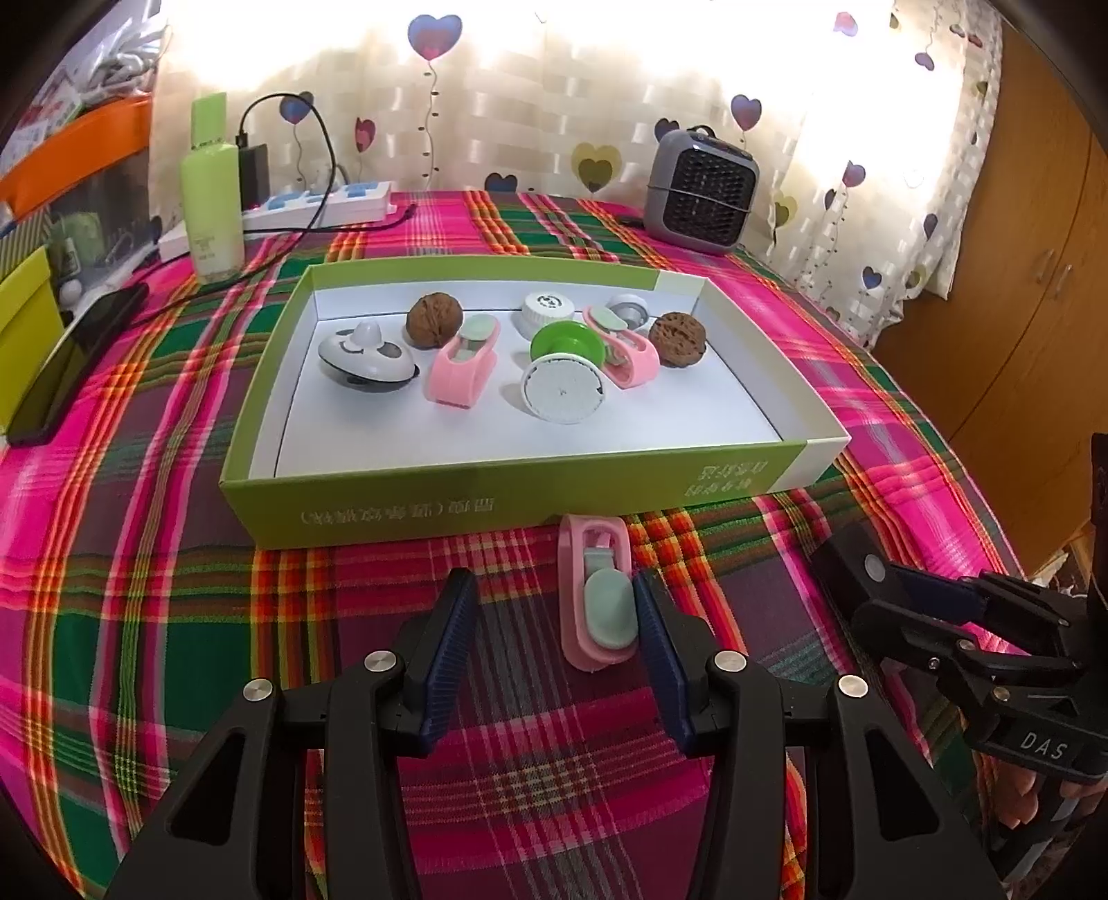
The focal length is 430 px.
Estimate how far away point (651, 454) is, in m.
0.126
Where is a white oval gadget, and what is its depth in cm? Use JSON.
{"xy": [563, 385], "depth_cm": 16.3}
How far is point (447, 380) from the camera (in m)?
0.162
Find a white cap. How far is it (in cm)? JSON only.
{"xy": [544, 307], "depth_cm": 20.5}
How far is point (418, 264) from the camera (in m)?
0.195
